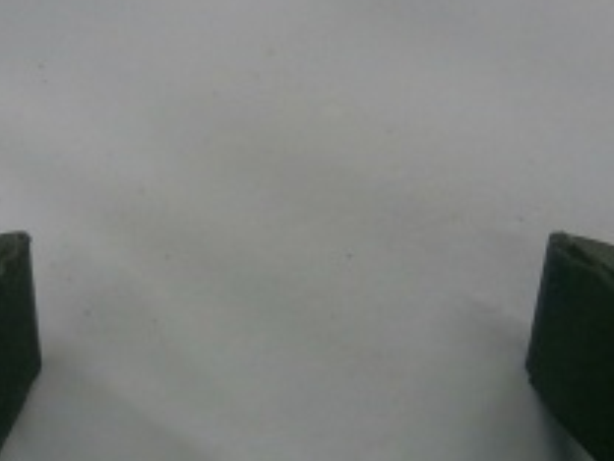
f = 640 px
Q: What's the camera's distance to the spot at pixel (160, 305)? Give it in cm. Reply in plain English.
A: Somewhere near 10.7 cm.
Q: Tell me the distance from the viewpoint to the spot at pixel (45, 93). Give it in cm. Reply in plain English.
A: About 12.9 cm.
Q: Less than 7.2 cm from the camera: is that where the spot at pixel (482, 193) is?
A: No.
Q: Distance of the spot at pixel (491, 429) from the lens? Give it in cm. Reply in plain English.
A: Estimated at 10.3 cm.
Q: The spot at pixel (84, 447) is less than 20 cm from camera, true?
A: Yes.
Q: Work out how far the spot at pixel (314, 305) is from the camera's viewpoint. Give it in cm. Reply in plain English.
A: The camera is 11.0 cm from the spot at pixel (314, 305).
